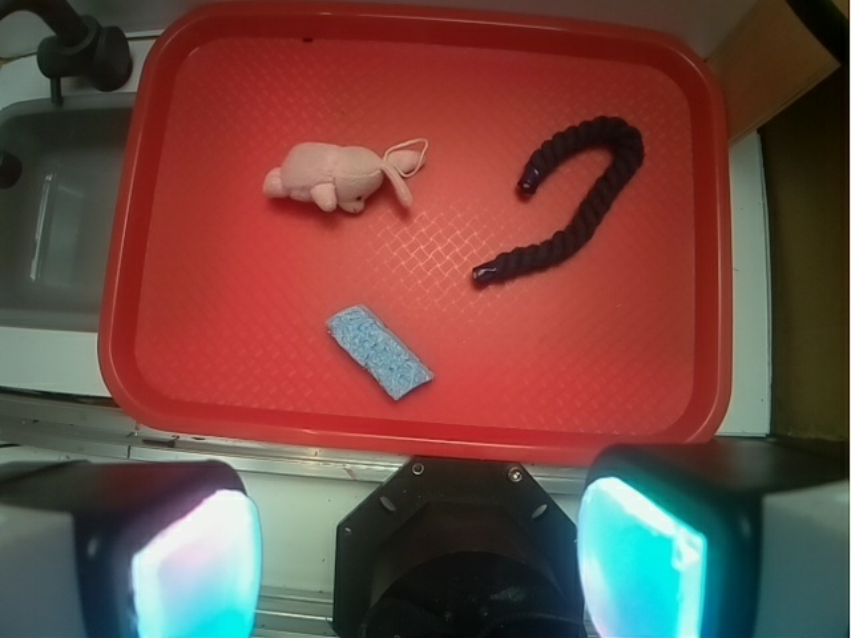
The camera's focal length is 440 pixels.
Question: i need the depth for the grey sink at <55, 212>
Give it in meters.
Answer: about 0.318 m

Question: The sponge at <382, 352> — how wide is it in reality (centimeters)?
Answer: about 2.8 cm

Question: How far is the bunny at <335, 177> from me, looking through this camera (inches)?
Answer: about 10.5 in

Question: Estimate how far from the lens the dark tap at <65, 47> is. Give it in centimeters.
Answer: about 29.3 cm

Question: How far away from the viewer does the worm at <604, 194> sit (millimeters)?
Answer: about 290 mm

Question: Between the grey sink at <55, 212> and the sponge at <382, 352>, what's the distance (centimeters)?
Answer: about 28.0 cm

